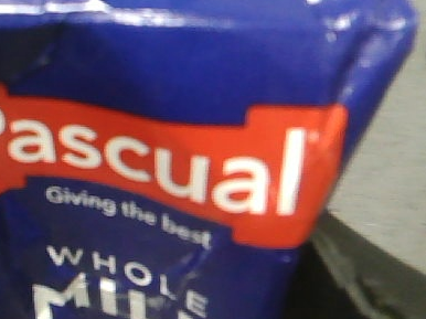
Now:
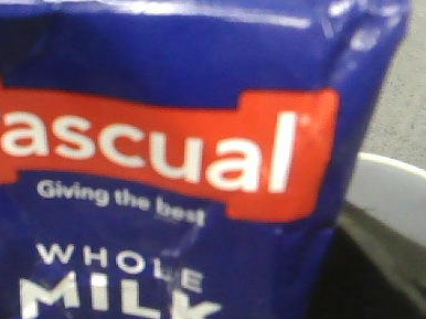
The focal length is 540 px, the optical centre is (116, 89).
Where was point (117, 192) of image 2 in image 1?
moved
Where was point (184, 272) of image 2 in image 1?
moved
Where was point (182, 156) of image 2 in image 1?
moved
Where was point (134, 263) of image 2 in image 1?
moved
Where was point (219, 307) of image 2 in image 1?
moved
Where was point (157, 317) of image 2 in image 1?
moved
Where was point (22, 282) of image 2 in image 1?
moved
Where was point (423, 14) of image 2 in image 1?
out of view
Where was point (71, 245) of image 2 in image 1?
moved
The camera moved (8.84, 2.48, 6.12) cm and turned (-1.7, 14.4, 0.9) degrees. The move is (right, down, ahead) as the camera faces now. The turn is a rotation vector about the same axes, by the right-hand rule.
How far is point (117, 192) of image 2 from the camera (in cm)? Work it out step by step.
Same point in image 1: it moved, so can't triangulate
Depth by eye ≈ 6.6 cm
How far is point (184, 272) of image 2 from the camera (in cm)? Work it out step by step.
Same point in image 1: it moved, so can't triangulate
Depth by eye ≈ 7.2 cm
